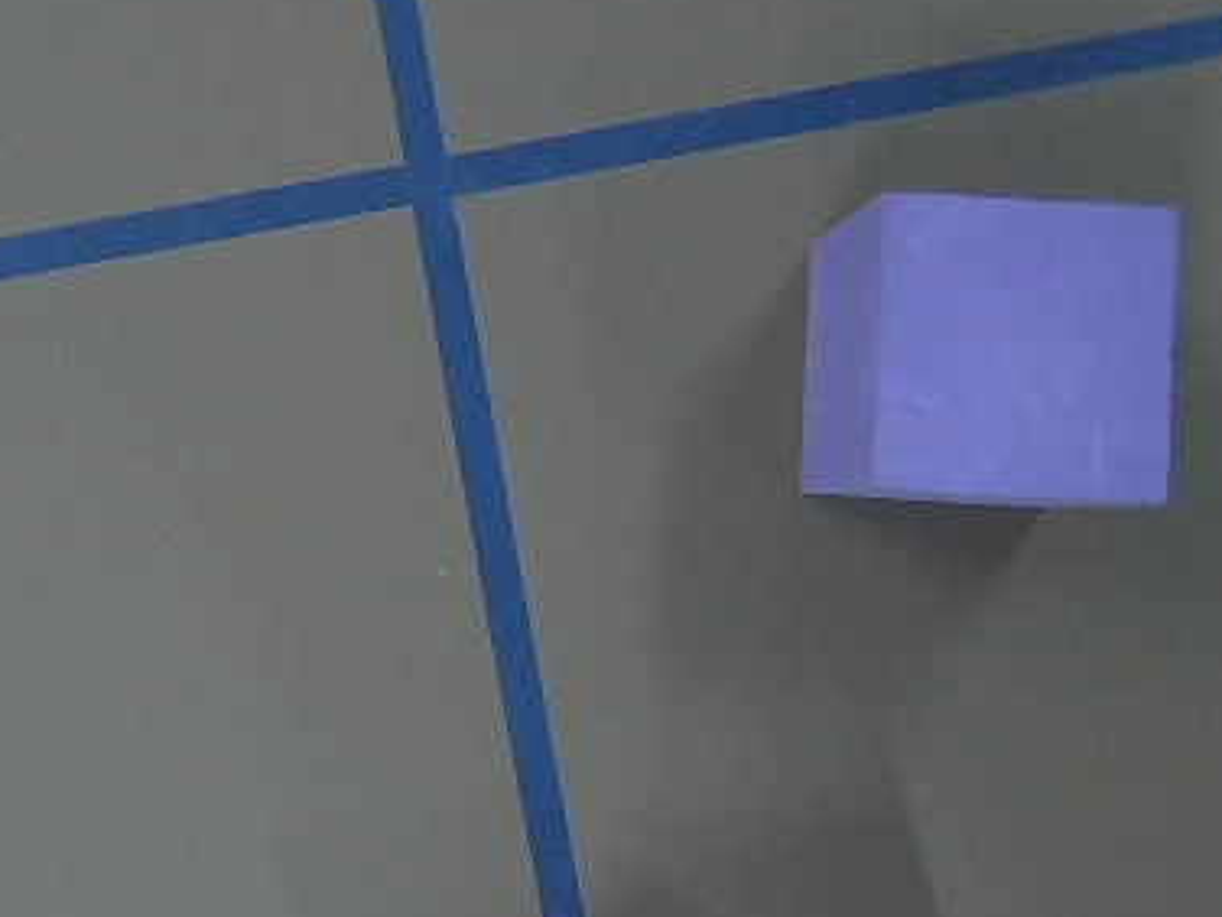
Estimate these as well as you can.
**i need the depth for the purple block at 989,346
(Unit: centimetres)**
Looks like 29.9 cm.

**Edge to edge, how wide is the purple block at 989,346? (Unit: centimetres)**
That'd be about 7.8 cm.

